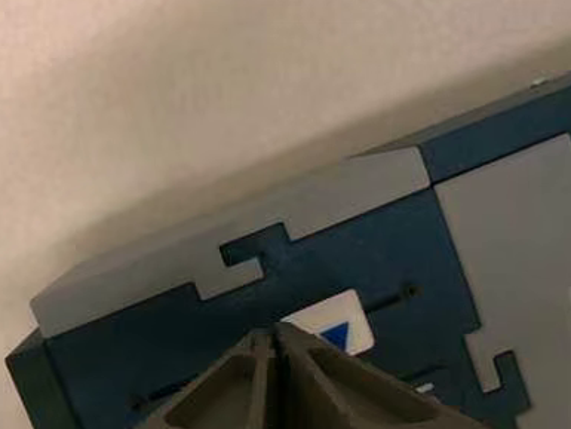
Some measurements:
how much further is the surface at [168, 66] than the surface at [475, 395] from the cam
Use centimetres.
Roughly 6.9 cm.
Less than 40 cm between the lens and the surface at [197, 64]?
Yes
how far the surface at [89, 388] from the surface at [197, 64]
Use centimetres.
About 13.1 cm, straight-line.
